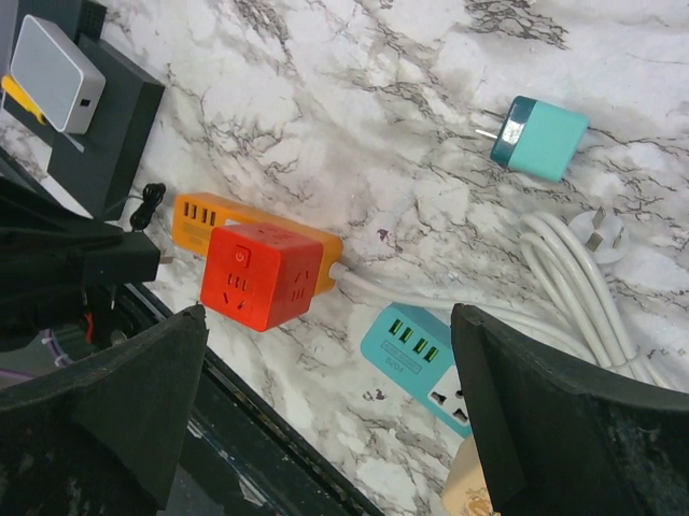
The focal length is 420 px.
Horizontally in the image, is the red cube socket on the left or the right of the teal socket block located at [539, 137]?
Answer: left
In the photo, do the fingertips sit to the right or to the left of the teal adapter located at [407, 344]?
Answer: left
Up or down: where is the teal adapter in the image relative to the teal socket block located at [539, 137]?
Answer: down
